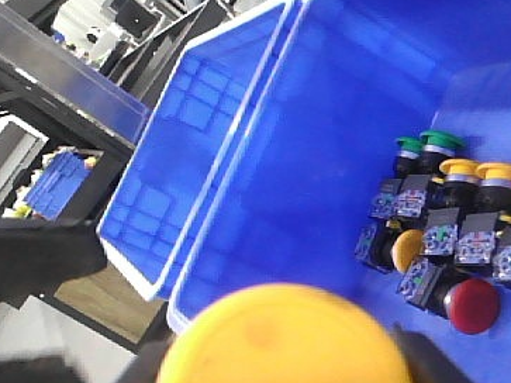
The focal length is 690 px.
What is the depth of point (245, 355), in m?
0.101
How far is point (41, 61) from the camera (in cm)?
99.7
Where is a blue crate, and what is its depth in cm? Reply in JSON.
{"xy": [165, 195], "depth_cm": 103.5}
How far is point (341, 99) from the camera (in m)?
0.606
